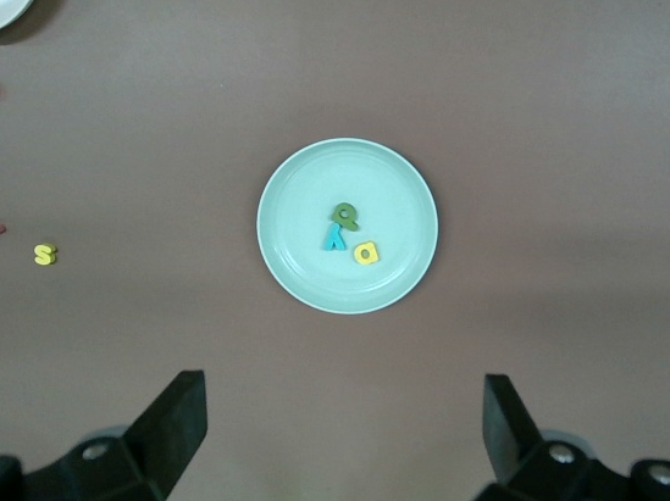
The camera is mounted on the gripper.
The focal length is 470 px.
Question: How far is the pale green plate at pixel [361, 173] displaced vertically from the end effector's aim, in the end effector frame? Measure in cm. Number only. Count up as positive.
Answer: 6.1

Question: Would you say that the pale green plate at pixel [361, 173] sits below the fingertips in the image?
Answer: no

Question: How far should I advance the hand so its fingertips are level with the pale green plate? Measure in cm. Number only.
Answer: 37.2

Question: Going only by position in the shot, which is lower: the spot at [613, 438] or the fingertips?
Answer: the spot at [613, 438]

